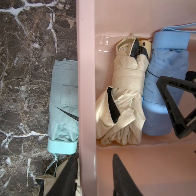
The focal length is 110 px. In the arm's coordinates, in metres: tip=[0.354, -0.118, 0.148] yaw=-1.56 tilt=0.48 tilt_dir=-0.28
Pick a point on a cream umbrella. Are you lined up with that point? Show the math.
Cream umbrella: pixel (126, 95)
Going straight down, the gripper lands at: (94, 159)
Offset right in the picture: about 0.059 m
Offset up in the picture: about 0.053 m
Picture right, in the arm's axes = (cos(yaw), sin(yaw)) = (cos(-1.56), sin(-1.56)) = (0.011, -1.000)
Picture up, in the arm's axes = (-sin(yaw), cos(yaw)) = (1.000, 0.011)
Move = offset right * picture right + offset up * picture up = 0.059 * (0.011, -1.000) + 0.053 * (1.000, 0.011) = (0.054, -0.058) m
Goal = tip + move = (0.354, -0.118) + (0.054, -0.058) = (0.408, -0.176) m
Distance to move = sqrt(0.054^2 + (-0.058)^2) = 0.079 m
Lined up (within 0.02 m)? 0.079 >= 0.02, so no
